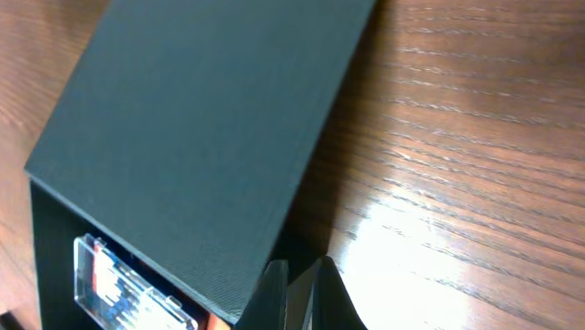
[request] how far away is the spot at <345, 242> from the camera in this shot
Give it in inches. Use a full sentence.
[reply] The spot at <345, 242> sits 7.4 in from the camera.
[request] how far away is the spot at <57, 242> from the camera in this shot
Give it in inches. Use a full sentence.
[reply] The spot at <57, 242> sits 9.5 in from the camera.
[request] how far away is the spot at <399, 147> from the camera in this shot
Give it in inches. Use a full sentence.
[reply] The spot at <399, 147> sits 6.4 in from the camera.
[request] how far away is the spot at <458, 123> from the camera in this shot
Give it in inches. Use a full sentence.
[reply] The spot at <458, 123> sits 5.8 in from the camera.
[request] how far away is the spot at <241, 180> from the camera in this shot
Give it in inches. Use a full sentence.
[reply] The spot at <241, 180> sits 5.7 in from the camera.
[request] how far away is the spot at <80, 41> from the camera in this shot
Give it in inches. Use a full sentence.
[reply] The spot at <80, 41> sits 11.9 in from the camera.
